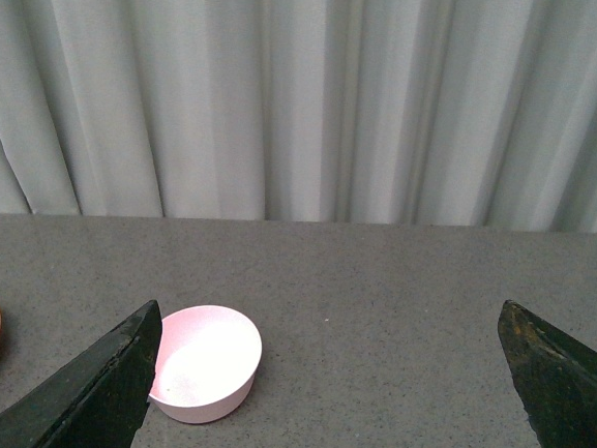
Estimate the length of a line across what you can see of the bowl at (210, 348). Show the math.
Physical span ≈ 12.1 cm
Edges: (196, 423), (217, 306)
Apparent span = √((217 − 196)² + (423 − 306)²) = 119 px
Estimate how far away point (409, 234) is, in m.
0.676
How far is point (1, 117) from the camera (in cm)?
60.5
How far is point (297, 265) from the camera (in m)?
0.599
